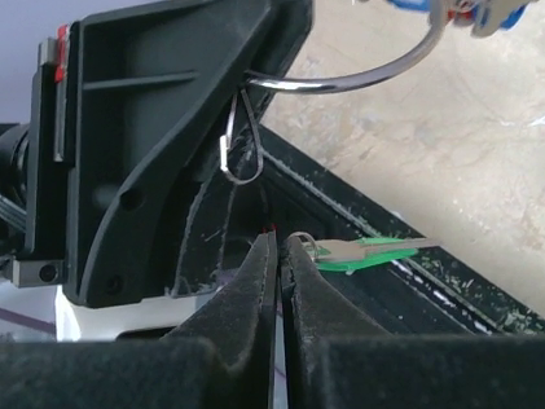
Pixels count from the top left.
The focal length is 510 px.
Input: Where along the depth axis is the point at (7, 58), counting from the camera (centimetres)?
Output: 58.7 cm
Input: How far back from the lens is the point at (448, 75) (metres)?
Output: 0.370 m
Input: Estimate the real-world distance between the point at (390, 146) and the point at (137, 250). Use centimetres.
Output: 28.3 cm
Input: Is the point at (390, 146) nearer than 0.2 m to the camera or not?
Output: no
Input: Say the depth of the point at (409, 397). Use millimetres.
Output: 32 mm
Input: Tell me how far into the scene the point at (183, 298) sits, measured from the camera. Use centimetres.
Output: 21.4 cm
